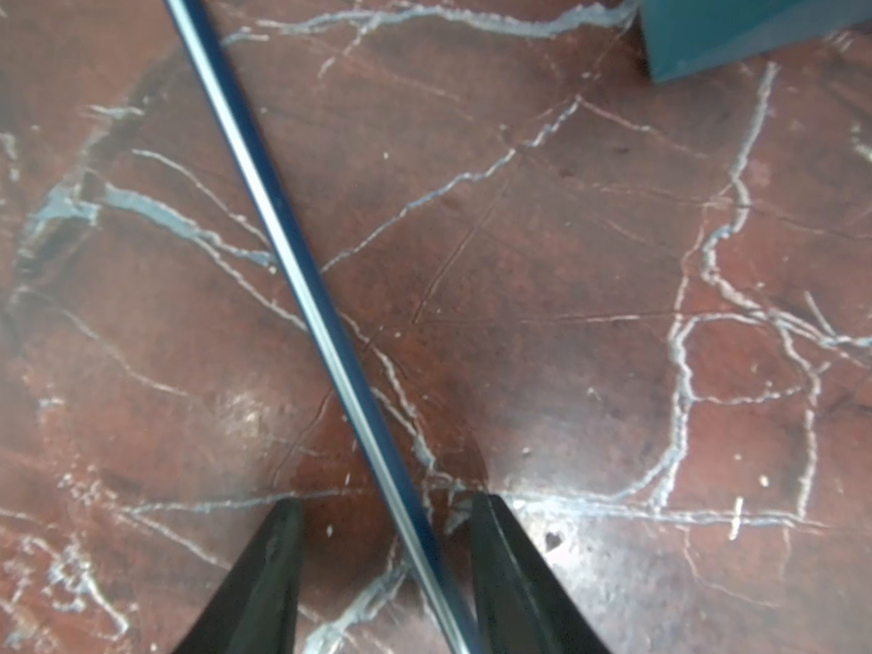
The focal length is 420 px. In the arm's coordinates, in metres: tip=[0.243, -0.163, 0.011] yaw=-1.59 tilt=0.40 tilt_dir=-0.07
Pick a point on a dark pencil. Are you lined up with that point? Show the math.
Dark pencil: pixel (278, 238)
Spot straight below the gripper: (386, 510)
Error right in the image ≈ -0.022 m
Error up in the image ≈ 0.059 m
Image right, in the arm's axes = (cos(yaw), sin(yaw)) = (cos(-1.59), sin(-1.59)) = (-0.019, -1.000)
Image up, in the arm's axes = (-sin(yaw), cos(yaw)) = (1.000, -0.019)
Move = error right · image right + error up · image up = -0.022 · (-0.019, -1.000) + 0.059 · (1.000, -0.019) = (0.059, 0.021) m
Target = tip + move = (0.243, -0.163) + (0.059, 0.021) = (0.302, -0.142) m
Length of the move = √(0.059² + 0.021²) = 0.063 m
Lined up (within 0.02 m)? 0.063 ≥ 0.02, so no
